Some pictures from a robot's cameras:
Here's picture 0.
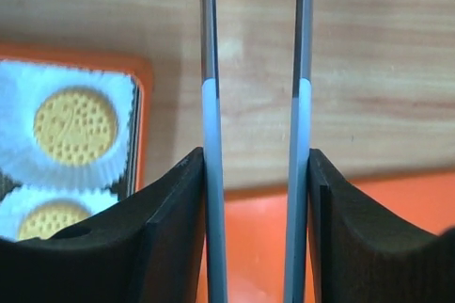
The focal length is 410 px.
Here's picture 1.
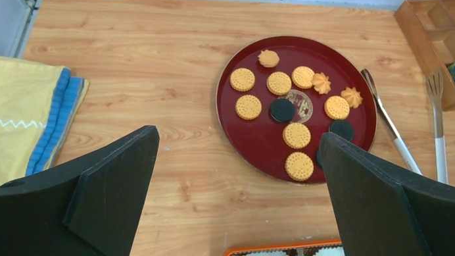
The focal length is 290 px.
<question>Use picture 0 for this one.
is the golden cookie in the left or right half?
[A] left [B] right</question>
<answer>[A] left</answer>
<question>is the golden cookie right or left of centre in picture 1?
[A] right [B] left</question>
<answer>[A] right</answer>
